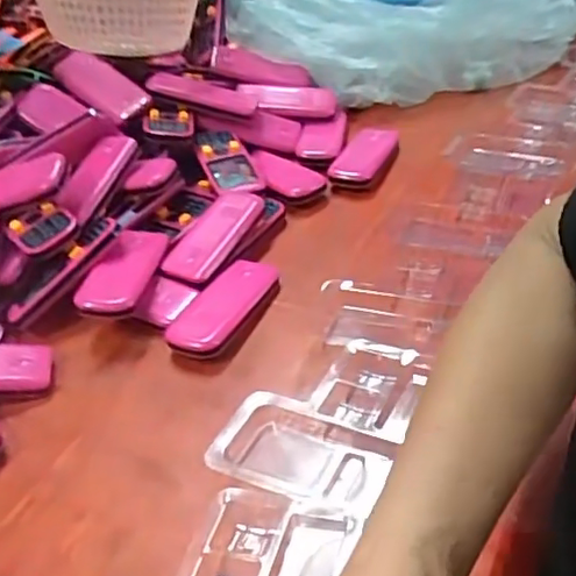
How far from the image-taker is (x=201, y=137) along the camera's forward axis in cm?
66.6

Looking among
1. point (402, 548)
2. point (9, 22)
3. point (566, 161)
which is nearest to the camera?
point (402, 548)

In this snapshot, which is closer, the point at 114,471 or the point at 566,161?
the point at 114,471

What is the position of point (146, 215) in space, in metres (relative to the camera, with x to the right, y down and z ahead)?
(-0.118, -0.060, 0.606)

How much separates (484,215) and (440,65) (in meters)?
0.235

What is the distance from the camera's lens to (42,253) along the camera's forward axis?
1.704 ft

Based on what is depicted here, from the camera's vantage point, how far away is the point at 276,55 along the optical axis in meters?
0.732

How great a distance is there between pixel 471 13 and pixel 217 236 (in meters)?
0.390

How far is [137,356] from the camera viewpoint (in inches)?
19.90

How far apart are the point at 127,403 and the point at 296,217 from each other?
0.742ft

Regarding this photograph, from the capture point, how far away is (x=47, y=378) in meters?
0.487

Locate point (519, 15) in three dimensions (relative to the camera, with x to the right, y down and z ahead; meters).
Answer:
(0.253, -0.295, 0.732)

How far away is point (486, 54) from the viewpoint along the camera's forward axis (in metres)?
0.733

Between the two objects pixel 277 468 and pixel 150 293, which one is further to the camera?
pixel 150 293

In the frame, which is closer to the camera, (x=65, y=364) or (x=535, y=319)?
(x=535, y=319)

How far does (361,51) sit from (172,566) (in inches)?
21.21

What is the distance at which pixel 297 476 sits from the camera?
40.0cm

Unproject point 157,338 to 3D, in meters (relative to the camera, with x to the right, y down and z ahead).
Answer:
(-0.093, 0.038, 0.513)

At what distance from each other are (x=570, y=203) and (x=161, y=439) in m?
0.288

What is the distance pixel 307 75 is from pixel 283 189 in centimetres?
17.9

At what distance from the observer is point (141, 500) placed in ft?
1.345

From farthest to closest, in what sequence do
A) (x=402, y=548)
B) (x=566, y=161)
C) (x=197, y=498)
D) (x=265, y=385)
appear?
(x=566, y=161)
(x=265, y=385)
(x=197, y=498)
(x=402, y=548)

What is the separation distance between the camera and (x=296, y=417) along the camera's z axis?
0.423 metres
